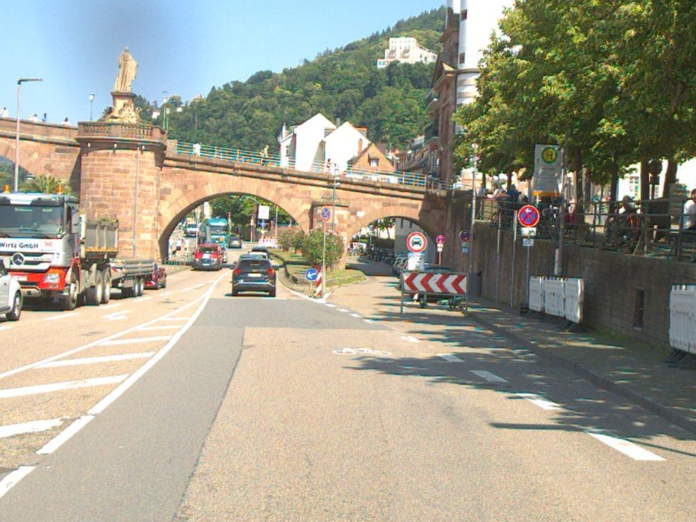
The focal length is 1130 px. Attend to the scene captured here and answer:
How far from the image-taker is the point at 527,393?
41.7ft

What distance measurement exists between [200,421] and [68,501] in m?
3.32

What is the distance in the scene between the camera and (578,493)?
7.34 meters

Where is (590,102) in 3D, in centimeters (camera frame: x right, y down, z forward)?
(533, -333, 2494)

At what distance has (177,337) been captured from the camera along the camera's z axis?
20.3 meters

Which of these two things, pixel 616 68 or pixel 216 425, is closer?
pixel 216 425

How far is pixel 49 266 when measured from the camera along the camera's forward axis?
100ft

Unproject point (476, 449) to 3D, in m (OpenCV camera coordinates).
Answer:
(1.02, 1.43, 9.00)

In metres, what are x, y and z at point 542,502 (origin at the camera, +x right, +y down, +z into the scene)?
(1.23, 1.45, 7.11)

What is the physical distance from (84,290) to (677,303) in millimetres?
21938

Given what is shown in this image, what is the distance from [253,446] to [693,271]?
10873 millimetres

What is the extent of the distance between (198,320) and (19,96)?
55.7ft

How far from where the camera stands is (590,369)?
15.5m

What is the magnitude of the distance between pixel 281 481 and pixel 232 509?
0.91 meters

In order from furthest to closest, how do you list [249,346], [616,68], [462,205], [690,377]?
[462,205]
[616,68]
[249,346]
[690,377]

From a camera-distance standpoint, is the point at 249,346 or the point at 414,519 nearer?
the point at 414,519

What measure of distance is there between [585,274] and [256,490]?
1877cm

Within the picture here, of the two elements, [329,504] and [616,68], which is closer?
[329,504]

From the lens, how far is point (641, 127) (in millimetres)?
23062

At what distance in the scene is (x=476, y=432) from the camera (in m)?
9.80

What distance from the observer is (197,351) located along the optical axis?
689 inches

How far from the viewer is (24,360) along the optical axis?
605 inches

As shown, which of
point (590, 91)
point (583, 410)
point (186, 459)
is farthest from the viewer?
point (590, 91)
